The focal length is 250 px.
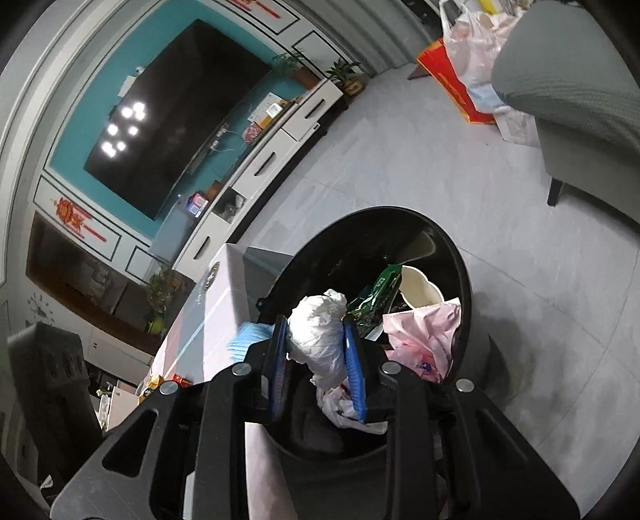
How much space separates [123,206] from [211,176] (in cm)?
90.4

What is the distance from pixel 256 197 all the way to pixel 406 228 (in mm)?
1818

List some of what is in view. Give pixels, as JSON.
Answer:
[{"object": "blue wad", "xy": [250, 340]}]

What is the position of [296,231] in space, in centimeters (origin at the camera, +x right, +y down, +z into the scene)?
(-11.1, -15.0, 131.4)

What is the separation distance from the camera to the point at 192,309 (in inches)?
21.32

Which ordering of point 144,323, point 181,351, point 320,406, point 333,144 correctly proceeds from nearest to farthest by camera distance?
point 320,406, point 181,351, point 333,144, point 144,323

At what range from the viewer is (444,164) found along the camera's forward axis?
2.517ft

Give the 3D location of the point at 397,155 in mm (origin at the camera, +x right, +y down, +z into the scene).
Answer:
(364, -475, 1005)

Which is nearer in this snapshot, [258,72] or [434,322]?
[434,322]

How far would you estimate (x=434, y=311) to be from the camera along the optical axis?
212 millimetres

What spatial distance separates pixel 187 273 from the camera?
1.901 m

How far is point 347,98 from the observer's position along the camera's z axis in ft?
6.244

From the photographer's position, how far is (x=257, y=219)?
1.902 meters

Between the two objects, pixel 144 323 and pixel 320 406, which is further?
pixel 144 323

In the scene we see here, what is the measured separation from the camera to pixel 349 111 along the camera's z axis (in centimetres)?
178.3

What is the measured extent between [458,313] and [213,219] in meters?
1.901

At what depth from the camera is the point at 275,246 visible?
55.45 inches

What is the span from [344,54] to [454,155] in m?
1.969
